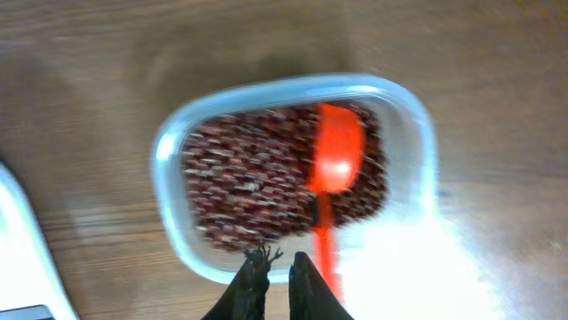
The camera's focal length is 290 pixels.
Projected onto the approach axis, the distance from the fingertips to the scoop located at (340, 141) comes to 9 cm.
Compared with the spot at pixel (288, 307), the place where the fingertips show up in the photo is higher.
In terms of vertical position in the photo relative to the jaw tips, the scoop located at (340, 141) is further up.
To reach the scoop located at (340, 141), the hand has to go right.
